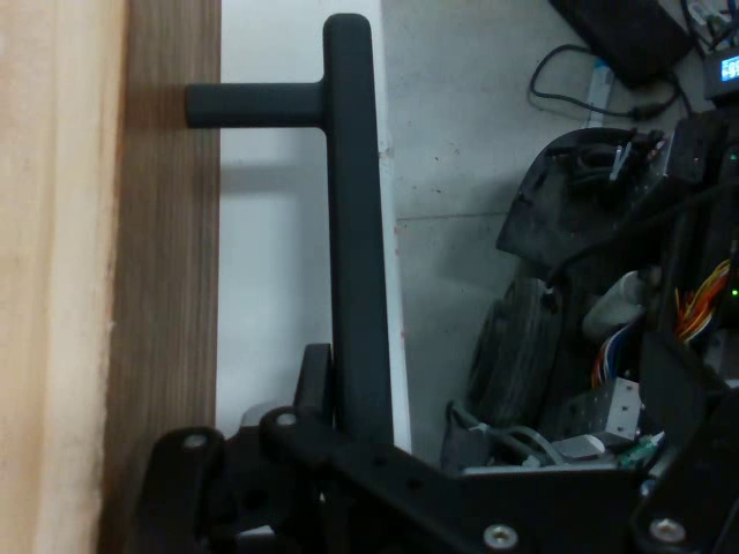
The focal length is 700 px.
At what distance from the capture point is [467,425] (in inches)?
26.91

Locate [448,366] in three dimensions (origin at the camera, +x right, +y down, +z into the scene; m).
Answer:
(0.087, 0.101, 0.775)

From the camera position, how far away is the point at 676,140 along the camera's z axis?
55.7 cm

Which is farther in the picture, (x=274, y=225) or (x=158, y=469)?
(x=274, y=225)

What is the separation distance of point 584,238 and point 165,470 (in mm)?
626

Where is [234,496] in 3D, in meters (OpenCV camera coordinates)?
(-0.024, 0.040, 0.126)

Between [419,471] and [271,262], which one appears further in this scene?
[271,262]

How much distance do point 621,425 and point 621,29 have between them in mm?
563

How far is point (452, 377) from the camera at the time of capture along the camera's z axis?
771 mm

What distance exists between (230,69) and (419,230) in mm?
555

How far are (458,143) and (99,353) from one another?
30.95 inches

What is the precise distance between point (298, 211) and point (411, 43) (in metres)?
0.697

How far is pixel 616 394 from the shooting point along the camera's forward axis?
0.534 metres

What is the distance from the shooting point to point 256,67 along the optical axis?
282mm

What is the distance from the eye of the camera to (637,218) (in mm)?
621

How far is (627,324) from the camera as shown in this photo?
60.2 cm

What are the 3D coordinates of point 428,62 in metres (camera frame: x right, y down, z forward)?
(0.074, -0.271, 0.890)

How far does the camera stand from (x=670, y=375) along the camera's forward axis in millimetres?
162

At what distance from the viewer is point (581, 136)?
71.9cm

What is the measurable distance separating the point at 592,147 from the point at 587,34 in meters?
0.269

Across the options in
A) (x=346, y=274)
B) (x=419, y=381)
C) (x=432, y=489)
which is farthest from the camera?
(x=419, y=381)

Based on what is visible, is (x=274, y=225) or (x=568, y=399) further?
(x=568, y=399)

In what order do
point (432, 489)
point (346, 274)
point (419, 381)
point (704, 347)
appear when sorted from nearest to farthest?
1. point (432, 489)
2. point (346, 274)
3. point (704, 347)
4. point (419, 381)
